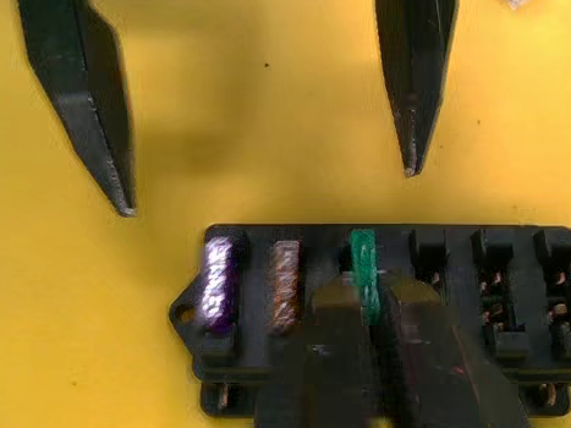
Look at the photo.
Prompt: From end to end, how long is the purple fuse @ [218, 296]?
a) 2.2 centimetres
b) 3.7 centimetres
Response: a) 2.2 centimetres

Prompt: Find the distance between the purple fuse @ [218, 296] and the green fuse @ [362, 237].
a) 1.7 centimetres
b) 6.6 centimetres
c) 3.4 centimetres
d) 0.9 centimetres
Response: c) 3.4 centimetres

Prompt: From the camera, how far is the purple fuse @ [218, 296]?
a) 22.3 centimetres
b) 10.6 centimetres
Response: b) 10.6 centimetres

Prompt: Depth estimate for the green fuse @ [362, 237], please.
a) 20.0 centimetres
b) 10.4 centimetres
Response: b) 10.4 centimetres

